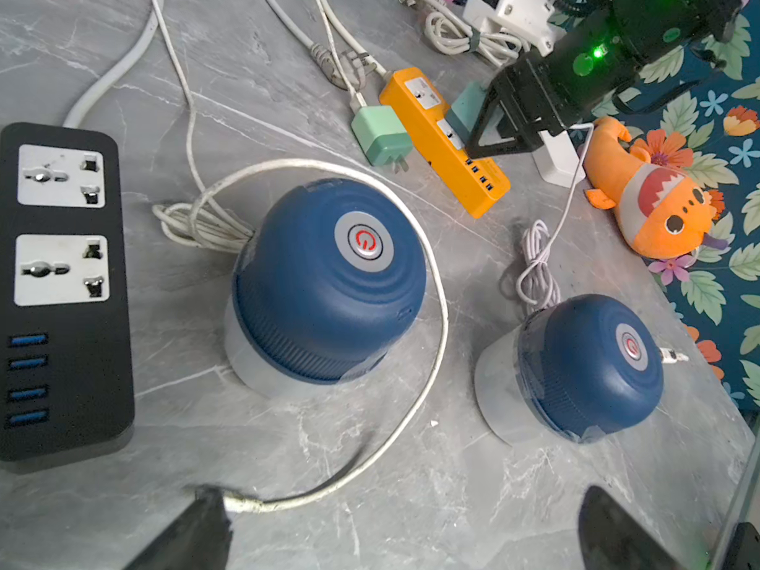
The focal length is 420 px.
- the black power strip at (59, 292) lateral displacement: left 0.161 metres
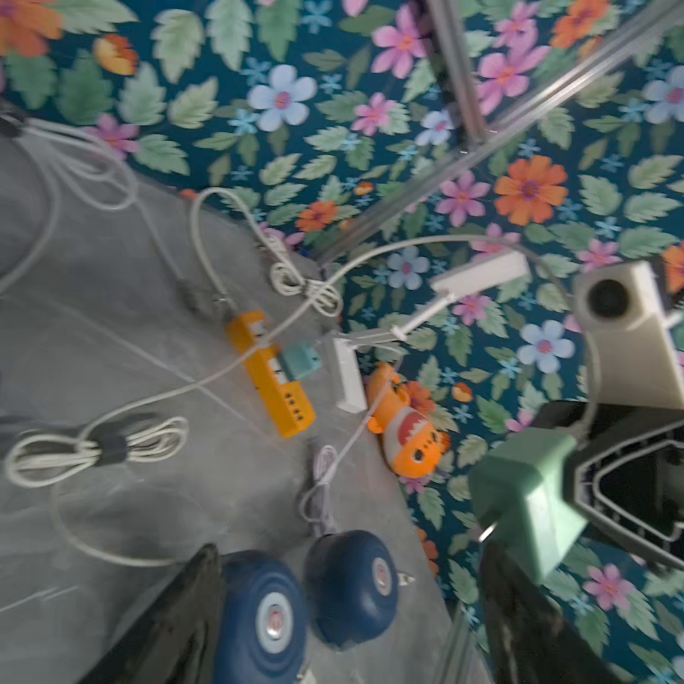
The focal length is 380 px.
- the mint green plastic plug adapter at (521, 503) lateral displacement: right 0.059 metres
